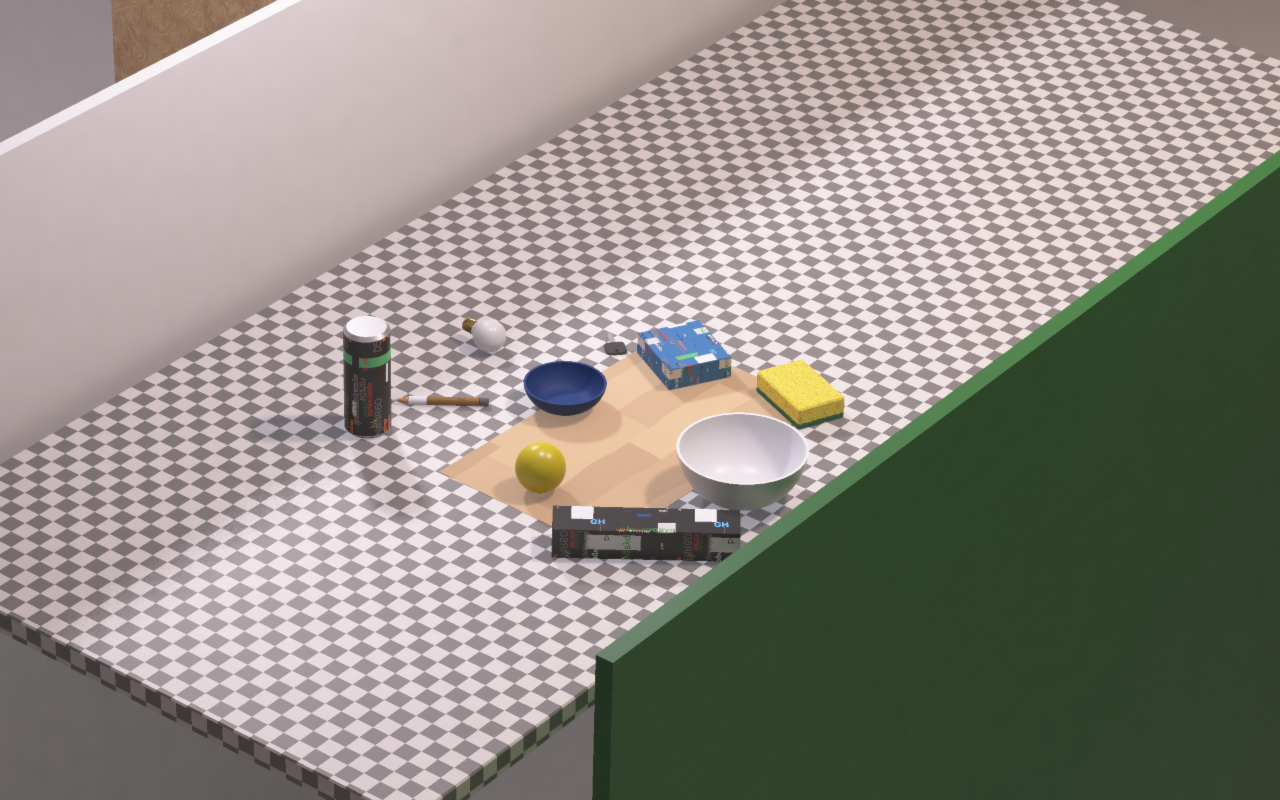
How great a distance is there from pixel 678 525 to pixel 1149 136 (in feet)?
3.799

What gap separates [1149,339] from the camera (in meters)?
4.373

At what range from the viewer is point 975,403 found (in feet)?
13.395

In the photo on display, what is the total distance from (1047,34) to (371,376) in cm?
135.4

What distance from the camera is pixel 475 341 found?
470.1 cm

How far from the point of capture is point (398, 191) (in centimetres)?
496.9

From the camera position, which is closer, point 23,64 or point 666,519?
point 666,519

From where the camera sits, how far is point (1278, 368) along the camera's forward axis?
4.694 metres

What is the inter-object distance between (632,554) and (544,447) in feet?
0.565

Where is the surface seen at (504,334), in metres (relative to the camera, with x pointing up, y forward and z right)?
(0.076, 4.701, -0.158)

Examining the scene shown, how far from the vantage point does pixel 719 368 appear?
4665mm

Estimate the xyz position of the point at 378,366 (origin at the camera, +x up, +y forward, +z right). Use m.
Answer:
(0.037, 4.499, -0.292)

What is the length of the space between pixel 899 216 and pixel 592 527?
33.45 inches

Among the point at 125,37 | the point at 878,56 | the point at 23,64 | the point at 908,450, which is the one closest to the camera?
the point at 908,450

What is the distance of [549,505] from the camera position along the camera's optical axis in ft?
14.575

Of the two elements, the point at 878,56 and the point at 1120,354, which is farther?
the point at 878,56

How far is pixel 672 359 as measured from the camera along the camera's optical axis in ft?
15.273
